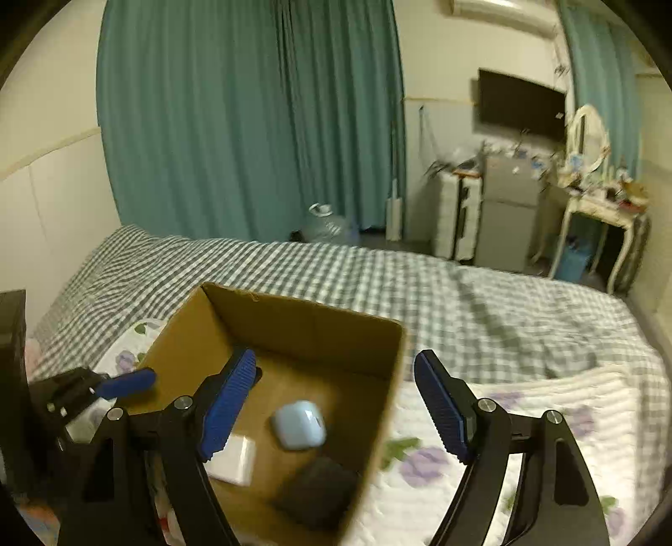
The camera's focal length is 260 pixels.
- Along the viewing direction, how far away is the white block at 232,460? Answer in a sentence.
- Its depth is about 19.3cm.
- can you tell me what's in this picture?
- a robot gripper is over a bed with an open cardboard box holding a few small items, in a bedroom with curtains, a tv, a small fridge and a dressing table.
- I'd like the distance from the camera to point 534,380. Answer in a sentence.
- I'd say 21.7cm.
- Need depth of the small fridge at 507,222 from the camera. Answer in a sentence.
- I'd estimate 141.0cm.
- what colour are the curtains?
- teal green
- Distance from camera: which is greater, the grey checked blanket at 419,284 or the light blue earbud case at 299,424? Answer in a sentence.
- The grey checked blanket is the more distant one.
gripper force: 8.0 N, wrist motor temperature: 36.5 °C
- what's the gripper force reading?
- the gripper force is 8.0 N.
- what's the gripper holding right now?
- nothing, it's open
